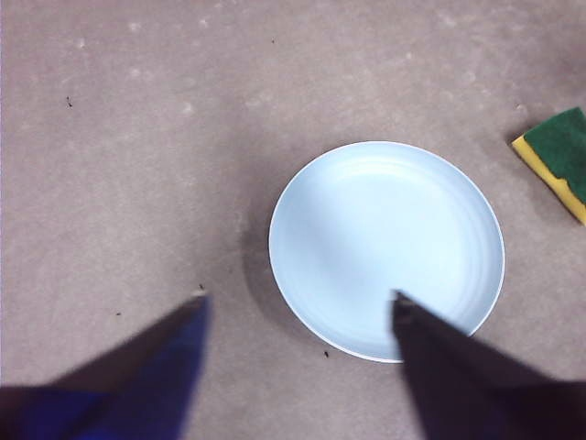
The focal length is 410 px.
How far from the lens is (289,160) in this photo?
16.77 inches

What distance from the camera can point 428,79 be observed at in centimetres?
46.5

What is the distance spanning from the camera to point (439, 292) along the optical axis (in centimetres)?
36.3

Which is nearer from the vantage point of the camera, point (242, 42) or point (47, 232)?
point (47, 232)

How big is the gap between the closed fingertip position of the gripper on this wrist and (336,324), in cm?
22.7

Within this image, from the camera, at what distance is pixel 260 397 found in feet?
1.109

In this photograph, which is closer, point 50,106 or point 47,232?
point 47,232

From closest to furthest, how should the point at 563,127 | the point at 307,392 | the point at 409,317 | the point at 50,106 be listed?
1. the point at 409,317
2. the point at 307,392
3. the point at 563,127
4. the point at 50,106

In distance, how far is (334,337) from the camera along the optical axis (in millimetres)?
336

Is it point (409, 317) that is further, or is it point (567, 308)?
point (567, 308)

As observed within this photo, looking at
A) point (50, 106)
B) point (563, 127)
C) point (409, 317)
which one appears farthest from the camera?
point (50, 106)

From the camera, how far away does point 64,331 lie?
1.183ft

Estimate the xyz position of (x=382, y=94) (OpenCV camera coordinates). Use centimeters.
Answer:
(9.0, -13.8, 45.7)

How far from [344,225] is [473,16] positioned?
12.58 inches

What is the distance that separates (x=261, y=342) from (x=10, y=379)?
0.210 meters

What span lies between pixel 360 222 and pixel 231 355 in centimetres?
16.6

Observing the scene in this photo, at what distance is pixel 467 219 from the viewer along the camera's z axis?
38.1 cm

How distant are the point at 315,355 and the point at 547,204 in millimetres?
263

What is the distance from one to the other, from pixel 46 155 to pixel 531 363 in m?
0.498

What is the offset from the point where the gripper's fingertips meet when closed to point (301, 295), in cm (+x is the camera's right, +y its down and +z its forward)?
(0.2, 3.7, 22.4)

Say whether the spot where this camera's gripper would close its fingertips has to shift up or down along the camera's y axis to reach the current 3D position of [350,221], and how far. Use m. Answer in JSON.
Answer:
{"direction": "up", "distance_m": 0.026}

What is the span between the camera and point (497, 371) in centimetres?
8.2

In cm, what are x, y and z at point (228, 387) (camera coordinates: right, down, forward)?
(-5.9, 13.6, 34.1)

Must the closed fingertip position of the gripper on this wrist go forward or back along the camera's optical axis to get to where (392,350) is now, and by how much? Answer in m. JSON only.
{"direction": "back", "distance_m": 0.019}

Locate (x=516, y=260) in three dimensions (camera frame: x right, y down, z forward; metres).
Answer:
(0.197, 0.036, 0.379)

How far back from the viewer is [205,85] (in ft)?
1.530

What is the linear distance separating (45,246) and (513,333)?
427mm
